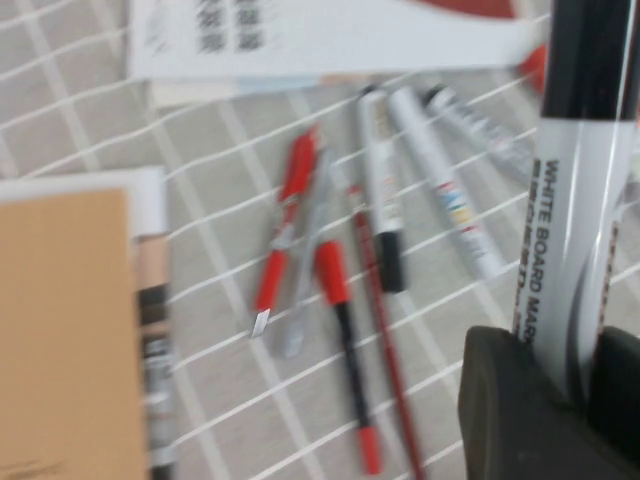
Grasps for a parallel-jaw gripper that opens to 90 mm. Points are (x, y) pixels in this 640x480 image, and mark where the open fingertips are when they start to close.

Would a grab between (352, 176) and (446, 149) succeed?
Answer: Yes

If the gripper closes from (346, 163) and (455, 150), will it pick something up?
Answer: Yes

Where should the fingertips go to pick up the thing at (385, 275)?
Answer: [[350, 189], [462, 175]]

